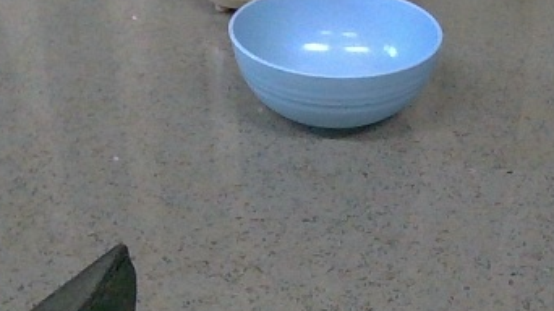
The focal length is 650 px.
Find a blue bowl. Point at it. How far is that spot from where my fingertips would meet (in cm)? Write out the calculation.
Where the fingertips would meet: pixel (394, 270), depth ≈ 10.2 cm
Blue bowl: pixel (329, 55), depth ≈ 46.0 cm
Ahead = object depth - fingertip depth = 46.0 - 10.2 = 35.8 cm
Right of the fingertips ≈ -1.5 cm
Down from the fingertips ≈ -7.7 cm
Total distance = √(ahead² + right² + down²) = √(35.8² + (-1.5)² + (-7.7)²) = 36.6 cm
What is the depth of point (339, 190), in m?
0.355
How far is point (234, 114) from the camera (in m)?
0.420
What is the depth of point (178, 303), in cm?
28.0
